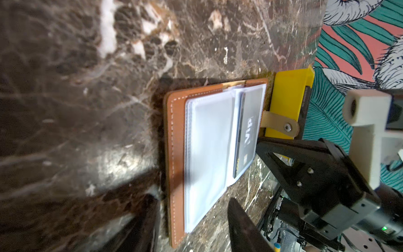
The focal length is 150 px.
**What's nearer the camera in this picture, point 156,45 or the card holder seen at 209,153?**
point 156,45

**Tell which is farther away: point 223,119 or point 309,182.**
point 309,182

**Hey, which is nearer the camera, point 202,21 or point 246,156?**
point 202,21

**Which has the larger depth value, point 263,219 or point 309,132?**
point 309,132

